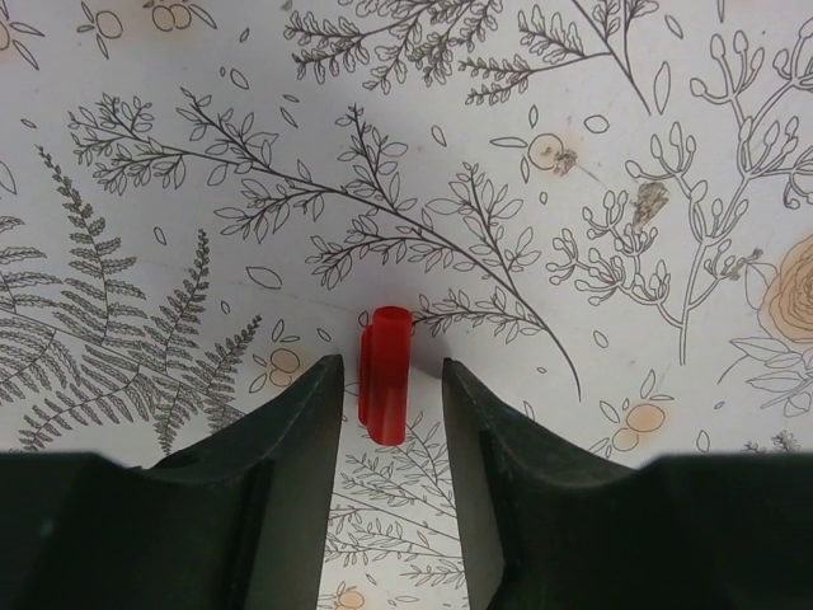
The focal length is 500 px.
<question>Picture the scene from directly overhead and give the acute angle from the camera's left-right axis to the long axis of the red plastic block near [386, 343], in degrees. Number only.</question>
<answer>86</answer>
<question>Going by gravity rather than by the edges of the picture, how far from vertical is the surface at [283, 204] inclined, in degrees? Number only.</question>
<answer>90</answer>
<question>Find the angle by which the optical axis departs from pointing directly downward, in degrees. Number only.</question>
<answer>24</answer>
